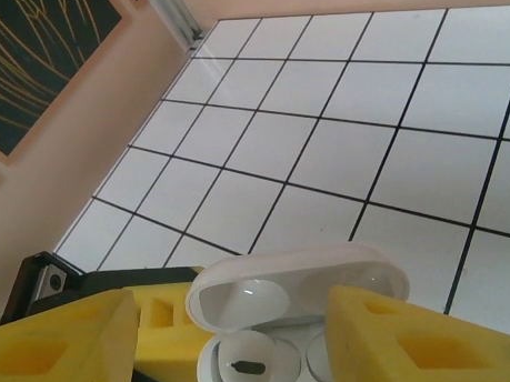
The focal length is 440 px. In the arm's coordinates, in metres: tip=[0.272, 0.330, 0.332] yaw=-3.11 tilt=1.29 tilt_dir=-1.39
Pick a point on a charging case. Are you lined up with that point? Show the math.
Charging case: pixel (271, 294)
Spot straight below the gripper: (292, 363)
Error right in the picture ≈ 0.000 m
Error up in the picture ≈ 0.015 m
Picture right, in the arm's axes = (cos(yaw), sin(yaw)) = (cos(-3.11), sin(-3.11)) = (-1.000, -0.032)
Picture up, in the arm's axes = (-sin(yaw), cos(yaw)) = (0.032, -1.000)
Move = error right × picture right + error up × picture up = 0.000 × (-1.000, -0.032) + 0.015 × (0.032, -1.000) = (0.000, -0.015) m
New position = tip + move = (0.272, 0.330) + (0.000, -0.015) = (0.272, 0.315) m
Distance to move = √(0.000² + (-0.015)²) = 0.015 m
Lined up (within 0.02 m)? 0.015 < 0.02, so yes
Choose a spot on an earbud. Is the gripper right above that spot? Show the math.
Earbud: pixel (257, 363)
Spot straight below the gripper: (292, 363)
Error right in the picture ≈ -0.009 m
Error up in the picture ≈ 0.001 m
Picture right, in the arm's axes = (cos(yaw), sin(yaw)) = (cos(-3.11), sin(-3.11)) = (-1.000, -0.032)
Picture up, in the arm's axes = (-sin(yaw), cos(yaw)) = (0.032, -1.000)
Move = error right × picture right + error up × picture up = -0.009 × (-1.000, -0.032) + 0.001 × (0.032, -1.000) = (0.009, -0.001) m
New position = tip + move = (0.272, 0.330) + (0.009, -0.001) = (0.281, 0.329) m
Distance to move = √(0.009² + (-0.001)²) = 0.009 m
Lined up (within 0.02 m)? 0.009 < 0.02, so yes
